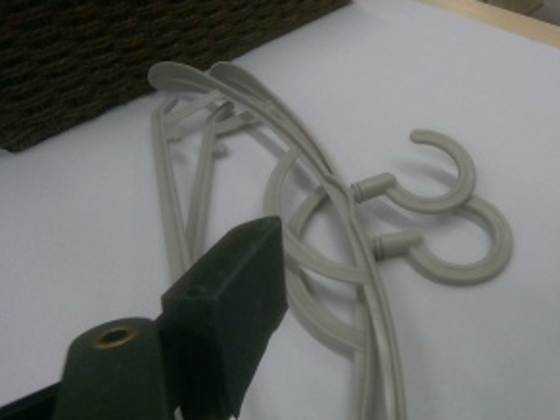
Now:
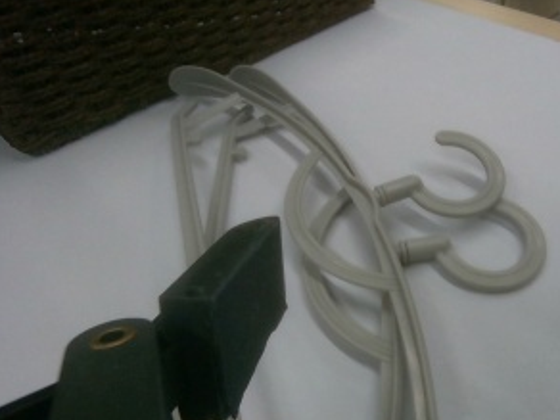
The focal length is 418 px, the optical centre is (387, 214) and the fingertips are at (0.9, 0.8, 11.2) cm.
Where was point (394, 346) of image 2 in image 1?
[366, 335]
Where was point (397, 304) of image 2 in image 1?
[370, 297]
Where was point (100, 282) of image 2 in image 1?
[85, 281]
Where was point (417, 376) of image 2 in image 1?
[387, 364]
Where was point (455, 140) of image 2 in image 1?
[429, 139]
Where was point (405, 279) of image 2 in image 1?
[378, 272]
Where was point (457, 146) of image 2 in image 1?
[431, 145]
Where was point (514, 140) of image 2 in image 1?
[487, 139]
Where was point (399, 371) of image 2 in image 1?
[371, 359]
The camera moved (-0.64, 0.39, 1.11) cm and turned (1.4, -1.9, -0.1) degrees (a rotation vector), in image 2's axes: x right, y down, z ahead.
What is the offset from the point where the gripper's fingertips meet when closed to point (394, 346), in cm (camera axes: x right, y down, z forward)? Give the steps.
Same point in image 1: (366, 335)
Lens distortion: small
Without the rotation = (366, 335) rotated by (-1.4, 1.9, 0.1) degrees = (380, 346)
Disparity in x = 380 − 394 = -14 px
Pixels from centre = 380 − 387 = -7 px
Depth = (focal length × move right − pixels from centre × move ahead) ÷ disparity = (418 × (-0.64) − (-7) × 1.11) ÷ (-14) = (-267.52 − (-7.77)) ÷ (-14) = -259.75 ÷ (-14) = 18.6 cm
Right of the camera = (x − centre x) × depth ÷ focal length = (394 − 387) × 18.6 ÷ 418 = 0.3 cm
Down from the camera = (y − centre y) × depth ÷ focal length = (346 − 214) × 18.6 ÷ 418 = 5.9 cm
Offset = (right, down, depth) − fingertips = (0.3, 5.9, 18.6) − (0.9, 0.8, 11.2) = (-0.6, 5.1, 7.4) cm
Would closing now pinch that exact spot? no
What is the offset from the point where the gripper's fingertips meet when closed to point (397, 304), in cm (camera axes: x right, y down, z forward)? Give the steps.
Same point in image 1: (370, 297)
Lens distortion: small, but the point shifts too little to triangulate reliably
Estimated depth ≈ 20.5 cm
Right of the camera = (x − centre x) × depth ÷ focal length = (397 − 387) × 20.5 ÷ 418 = 0.5 cm
Down from the camera = (y − centre y) × depth ÷ focal length = (304 − 214) × 20.5 ÷ 418 = 4.4 cm
Offset = (right, down, depth) − fingertips = (0.5, 4.4, 20.5) − (0.9, 0.8, 11.2) = (-0.4, 3.6, 9.3) cm
Would closing now pinch that exact spot? no
